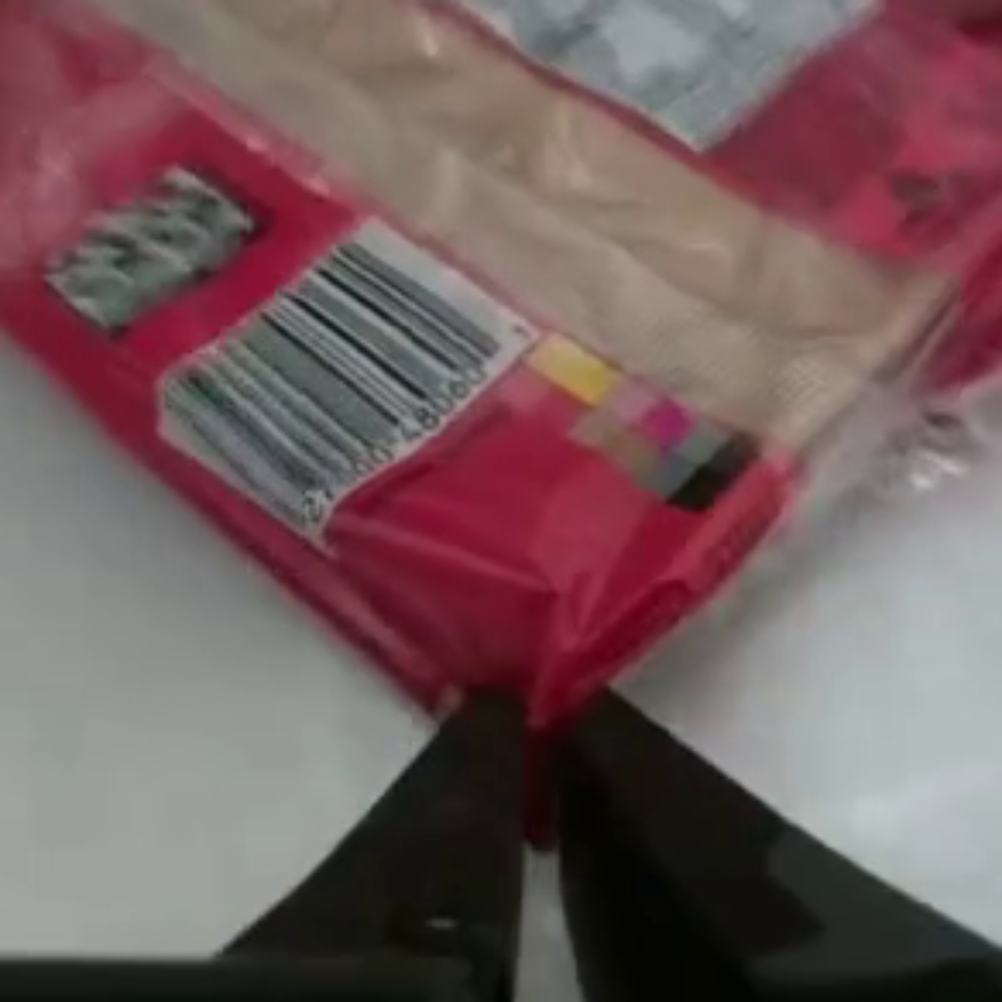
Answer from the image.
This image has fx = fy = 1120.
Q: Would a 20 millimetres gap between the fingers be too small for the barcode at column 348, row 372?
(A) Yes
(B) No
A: (A)
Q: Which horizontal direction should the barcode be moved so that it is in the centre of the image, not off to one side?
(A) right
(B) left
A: (A)
